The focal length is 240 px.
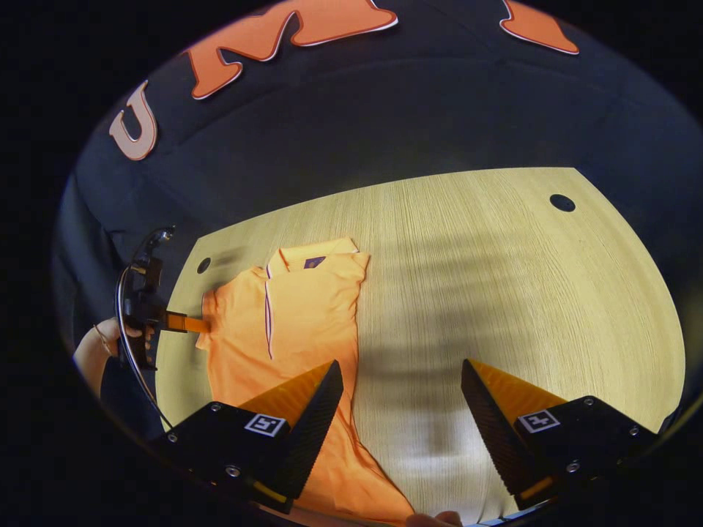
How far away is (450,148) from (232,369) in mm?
598

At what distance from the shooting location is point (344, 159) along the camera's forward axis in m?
0.43

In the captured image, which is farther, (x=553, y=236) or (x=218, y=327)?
(x=218, y=327)

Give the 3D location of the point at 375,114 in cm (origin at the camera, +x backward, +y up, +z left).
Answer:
(-32.4, 28.8, -2.6)

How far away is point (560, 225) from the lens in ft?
0.87

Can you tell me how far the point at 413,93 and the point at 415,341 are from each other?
1.372 feet

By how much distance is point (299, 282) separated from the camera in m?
0.38

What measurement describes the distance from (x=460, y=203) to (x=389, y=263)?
0.608 feet

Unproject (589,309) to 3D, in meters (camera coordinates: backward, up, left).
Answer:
(-0.175, -0.067, -0.294)

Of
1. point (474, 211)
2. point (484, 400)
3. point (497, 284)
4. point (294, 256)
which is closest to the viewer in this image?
point (484, 400)

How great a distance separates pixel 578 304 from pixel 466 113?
387mm

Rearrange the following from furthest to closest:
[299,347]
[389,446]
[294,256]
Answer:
[294,256] → [299,347] → [389,446]

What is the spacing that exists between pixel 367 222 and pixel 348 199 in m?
0.11

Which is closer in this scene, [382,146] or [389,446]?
[389,446]

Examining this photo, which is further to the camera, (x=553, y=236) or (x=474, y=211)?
(x=474, y=211)

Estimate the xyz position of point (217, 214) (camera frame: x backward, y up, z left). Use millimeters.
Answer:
(-575, 157, 388)

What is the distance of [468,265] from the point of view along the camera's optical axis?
11.58 inches

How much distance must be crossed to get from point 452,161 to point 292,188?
358mm

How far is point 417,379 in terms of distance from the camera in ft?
0.74

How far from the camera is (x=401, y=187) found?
46.5 centimetres

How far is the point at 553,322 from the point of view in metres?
0.19

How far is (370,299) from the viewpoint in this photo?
0.32 meters

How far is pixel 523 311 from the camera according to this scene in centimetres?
22.2
